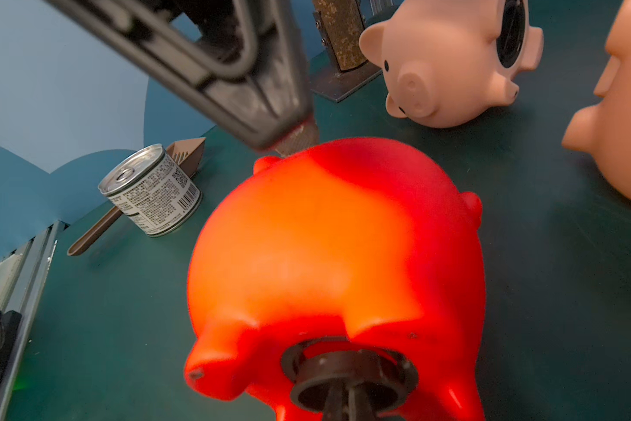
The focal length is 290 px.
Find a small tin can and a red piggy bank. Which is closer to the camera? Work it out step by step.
Small tin can: at (146, 186), depth ≈ 29.8 cm
Red piggy bank: at (337, 258), depth ≈ 7.8 cm
Compare the depths: 7.8 < 29.8
Answer: red piggy bank
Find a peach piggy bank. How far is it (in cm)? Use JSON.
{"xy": [458, 40], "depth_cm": 20.2}
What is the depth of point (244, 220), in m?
0.09
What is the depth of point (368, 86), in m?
0.40
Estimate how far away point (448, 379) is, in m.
0.09
